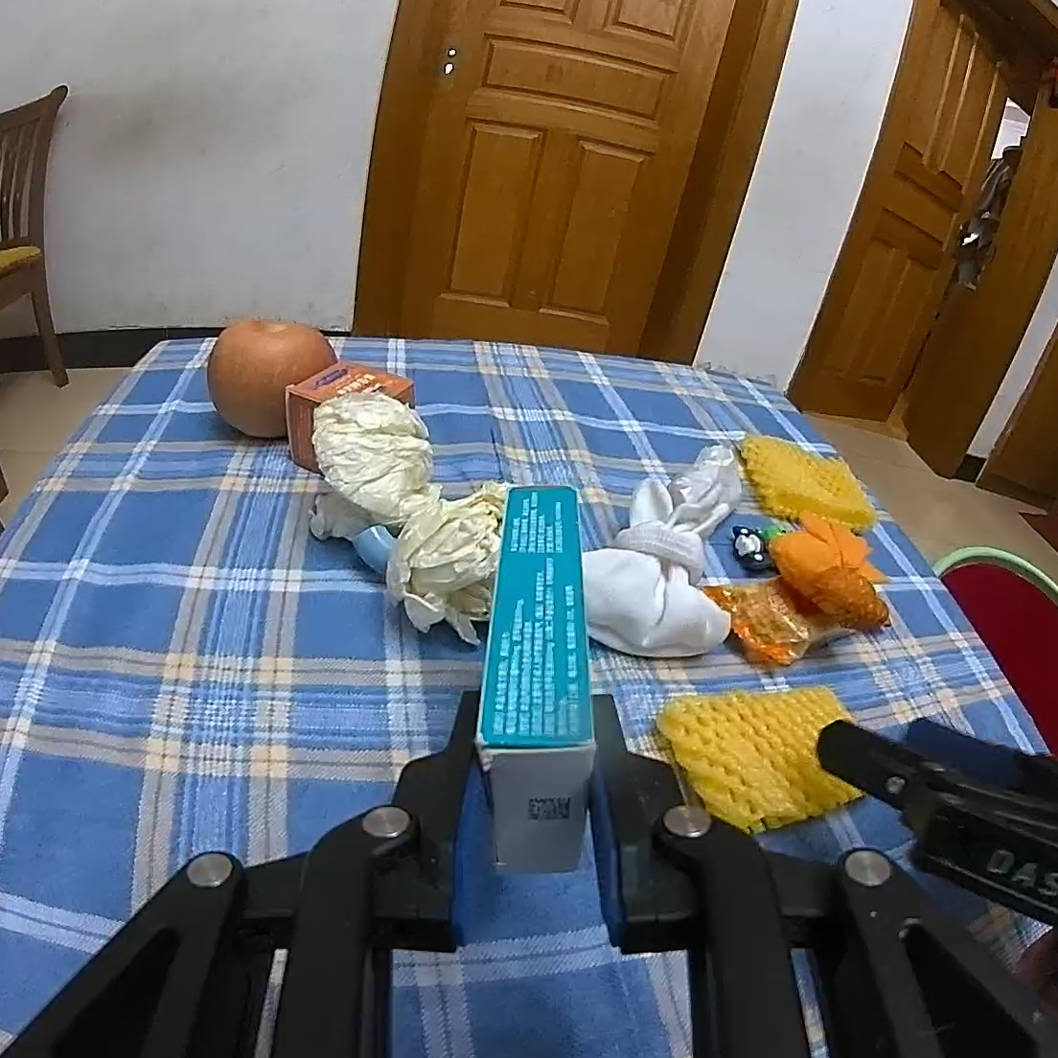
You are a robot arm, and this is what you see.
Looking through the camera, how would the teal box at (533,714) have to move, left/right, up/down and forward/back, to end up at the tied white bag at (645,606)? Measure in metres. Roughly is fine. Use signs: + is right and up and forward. (+0.04, +0.01, +0.12)
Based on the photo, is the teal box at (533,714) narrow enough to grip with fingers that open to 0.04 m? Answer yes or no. Yes
